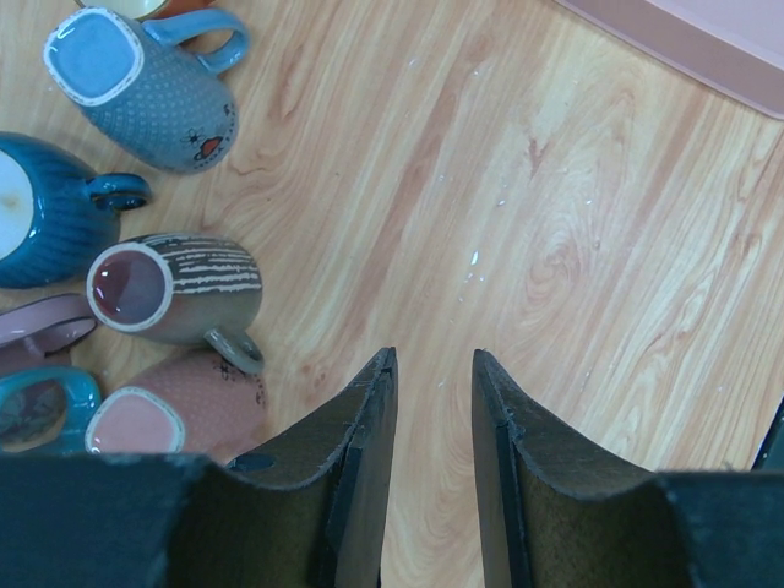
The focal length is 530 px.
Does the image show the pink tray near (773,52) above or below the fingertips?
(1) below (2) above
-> 2
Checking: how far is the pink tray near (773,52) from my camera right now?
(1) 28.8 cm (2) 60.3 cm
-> 1
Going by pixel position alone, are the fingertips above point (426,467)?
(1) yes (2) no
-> 1
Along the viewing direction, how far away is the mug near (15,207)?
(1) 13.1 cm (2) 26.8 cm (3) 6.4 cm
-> 2
